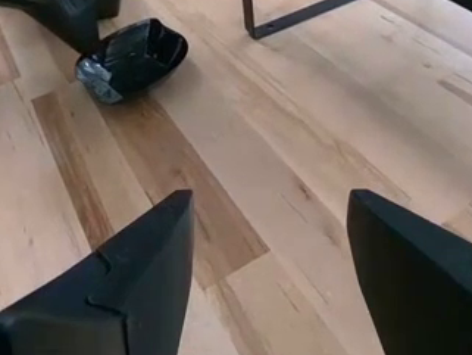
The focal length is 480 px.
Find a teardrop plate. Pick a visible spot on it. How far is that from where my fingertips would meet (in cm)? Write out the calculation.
Where the fingertips would meet: at (279, 206), depth ≈ 10.9 cm
Teardrop plate: at (138, 55), depth ≈ 37.1 cm
Ahead = object depth - fingertip depth = 37.1 - 10.9 = 26.2 cm
Right of the fingertips ≈ -8.4 cm
Down from the fingertips ≈ -7.3 cm
Straight-line distance = sqrt(ahead^2 + right^2 + down^2) = sqrt(26.2^2 + (-8.4)^2 + (-7.3)^2) = 28.5 cm
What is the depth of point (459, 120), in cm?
32.3
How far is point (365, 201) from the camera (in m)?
0.097
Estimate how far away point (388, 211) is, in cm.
9.1
